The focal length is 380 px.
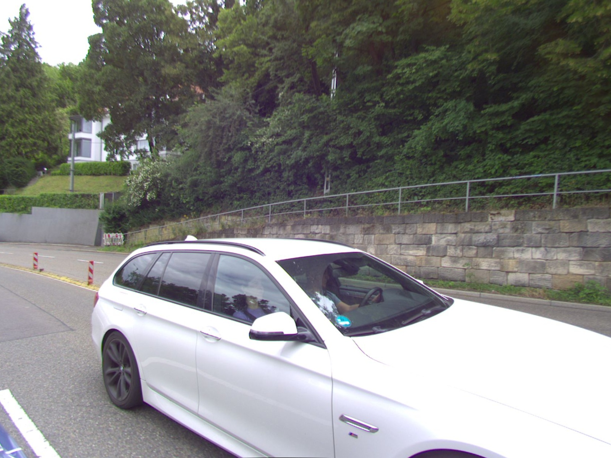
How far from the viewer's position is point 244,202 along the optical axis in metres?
19.5

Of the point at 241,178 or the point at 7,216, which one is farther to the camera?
the point at 7,216

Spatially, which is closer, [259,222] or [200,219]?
[259,222]

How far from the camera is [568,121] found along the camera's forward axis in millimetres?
10245

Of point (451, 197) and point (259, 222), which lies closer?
point (451, 197)

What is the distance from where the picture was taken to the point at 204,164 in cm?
2175

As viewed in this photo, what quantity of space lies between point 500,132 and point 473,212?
3014mm

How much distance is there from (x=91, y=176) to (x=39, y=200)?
9.65 metres

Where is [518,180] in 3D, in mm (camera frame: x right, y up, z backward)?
(5994, 1341, -11103)

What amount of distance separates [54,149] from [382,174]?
5475cm

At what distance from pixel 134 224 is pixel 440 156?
2234cm

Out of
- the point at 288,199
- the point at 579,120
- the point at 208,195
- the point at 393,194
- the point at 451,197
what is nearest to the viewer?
the point at 579,120

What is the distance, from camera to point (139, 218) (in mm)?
26639

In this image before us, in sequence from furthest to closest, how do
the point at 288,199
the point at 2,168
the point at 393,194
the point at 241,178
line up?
the point at 2,168 → the point at 241,178 → the point at 288,199 → the point at 393,194

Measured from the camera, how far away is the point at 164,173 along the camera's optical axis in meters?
23.5

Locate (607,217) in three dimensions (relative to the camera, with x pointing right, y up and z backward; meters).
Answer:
(6.51, 0.23, -8.61)

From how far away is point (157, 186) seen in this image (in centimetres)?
2418

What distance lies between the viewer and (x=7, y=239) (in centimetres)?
3586

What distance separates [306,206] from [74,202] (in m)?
26.4

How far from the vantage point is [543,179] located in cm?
1051

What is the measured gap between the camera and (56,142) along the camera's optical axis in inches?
2033

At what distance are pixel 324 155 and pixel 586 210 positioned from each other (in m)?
8.77

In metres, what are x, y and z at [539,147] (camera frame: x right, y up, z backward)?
(6.53, 2.23, -11.01)
